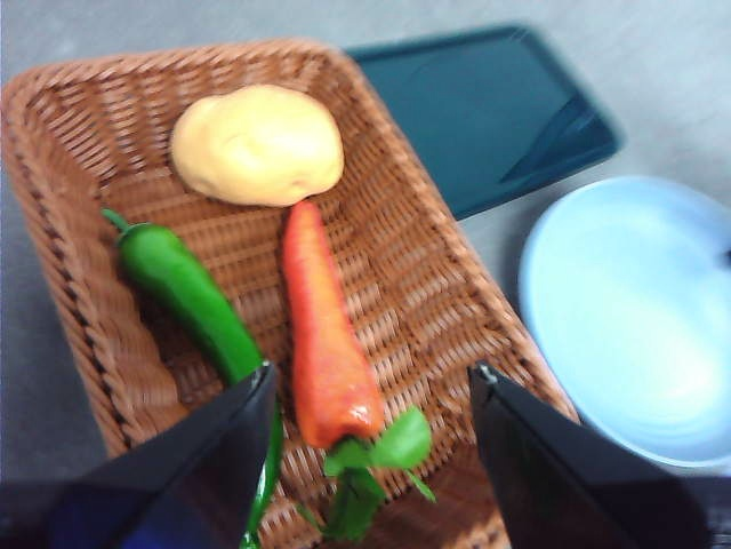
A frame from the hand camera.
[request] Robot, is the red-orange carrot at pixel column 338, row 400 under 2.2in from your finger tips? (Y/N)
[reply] N.
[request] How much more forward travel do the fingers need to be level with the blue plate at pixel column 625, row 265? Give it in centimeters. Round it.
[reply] 27
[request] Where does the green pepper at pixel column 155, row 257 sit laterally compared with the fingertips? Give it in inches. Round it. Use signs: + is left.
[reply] 4
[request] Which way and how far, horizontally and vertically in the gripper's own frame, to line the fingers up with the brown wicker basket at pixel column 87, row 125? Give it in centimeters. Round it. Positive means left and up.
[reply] [15, 5]
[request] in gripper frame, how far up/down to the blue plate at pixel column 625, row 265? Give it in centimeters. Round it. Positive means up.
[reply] -6
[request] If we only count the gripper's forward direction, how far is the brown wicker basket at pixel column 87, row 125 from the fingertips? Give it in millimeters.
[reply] 172
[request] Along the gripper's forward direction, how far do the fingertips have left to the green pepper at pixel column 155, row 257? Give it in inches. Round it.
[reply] 5
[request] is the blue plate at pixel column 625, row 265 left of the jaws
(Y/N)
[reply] N.
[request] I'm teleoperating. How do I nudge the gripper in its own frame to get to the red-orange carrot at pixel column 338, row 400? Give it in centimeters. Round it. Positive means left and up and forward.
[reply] [2, -7, 9]
